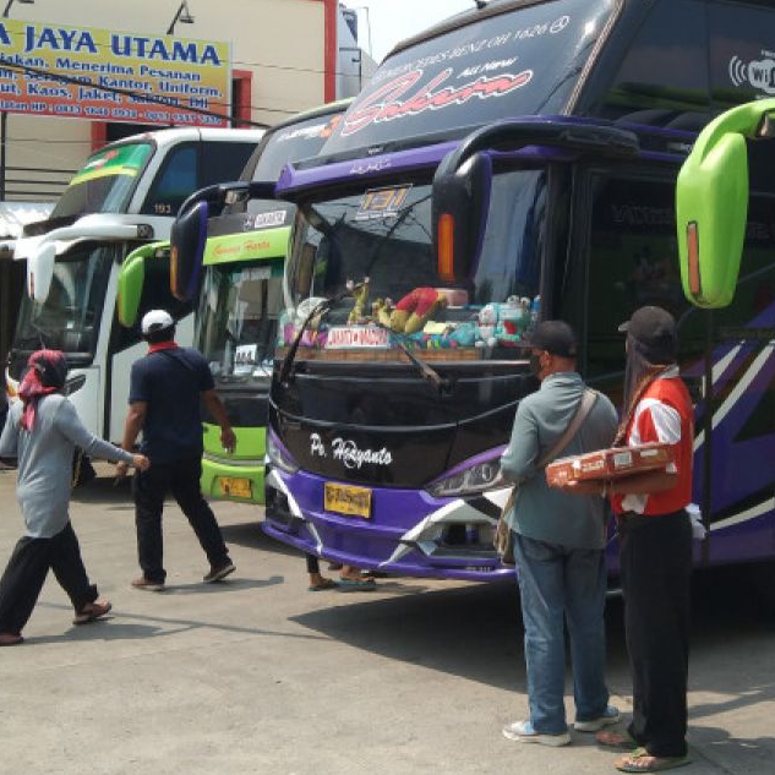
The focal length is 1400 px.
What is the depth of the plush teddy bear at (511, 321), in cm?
692.6
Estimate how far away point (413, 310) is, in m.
7.312
